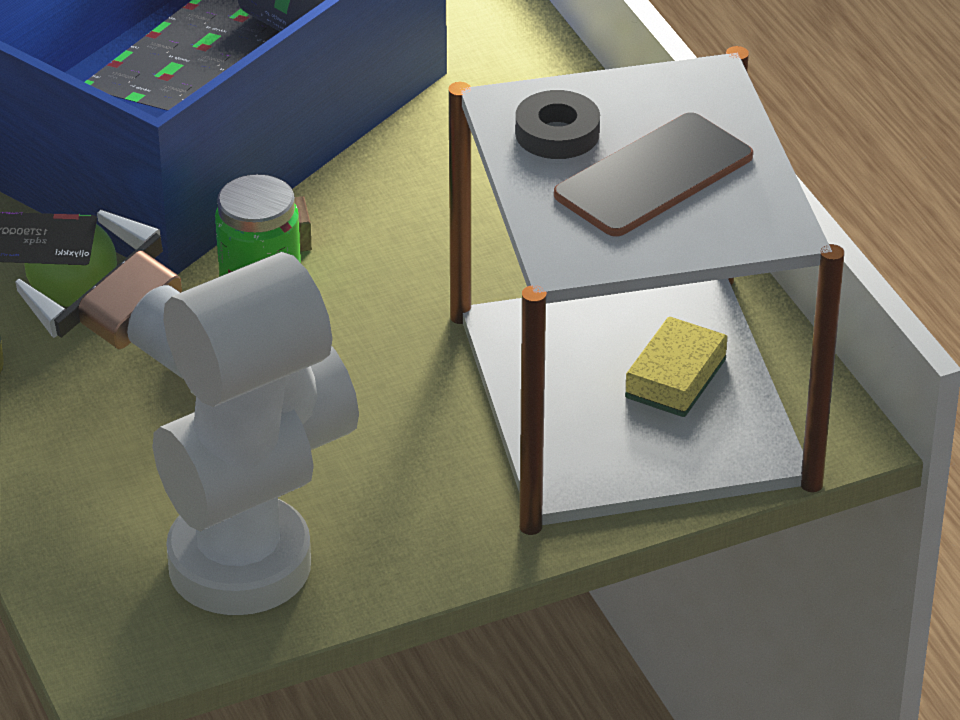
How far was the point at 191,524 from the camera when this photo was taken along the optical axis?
2.604 m

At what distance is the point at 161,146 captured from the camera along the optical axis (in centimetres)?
287.2

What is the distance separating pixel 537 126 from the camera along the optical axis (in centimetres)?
269.4

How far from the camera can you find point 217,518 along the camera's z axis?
8.451ft

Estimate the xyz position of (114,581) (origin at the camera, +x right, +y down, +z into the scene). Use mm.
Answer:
(-295, 179, 2676)

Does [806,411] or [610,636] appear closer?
[806,411]

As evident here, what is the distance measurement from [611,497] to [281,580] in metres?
0.290

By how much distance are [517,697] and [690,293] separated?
0.764m

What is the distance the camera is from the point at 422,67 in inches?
124.63

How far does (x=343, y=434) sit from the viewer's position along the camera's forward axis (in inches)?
105.44

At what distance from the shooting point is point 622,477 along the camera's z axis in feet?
9.028

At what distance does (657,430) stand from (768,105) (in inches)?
64.39

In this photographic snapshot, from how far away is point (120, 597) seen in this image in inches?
104.81

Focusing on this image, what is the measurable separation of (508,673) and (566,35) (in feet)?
2.414

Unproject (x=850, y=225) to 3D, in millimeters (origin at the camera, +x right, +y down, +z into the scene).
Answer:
(466, -169, 4173)

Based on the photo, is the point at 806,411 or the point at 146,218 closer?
the point at 806,411

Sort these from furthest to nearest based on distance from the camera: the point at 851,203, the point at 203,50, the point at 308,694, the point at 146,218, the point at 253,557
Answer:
the point at 851,203 > the point at 308,694 > the point at 203,50 > the point at 146,218 > the point at 253,557
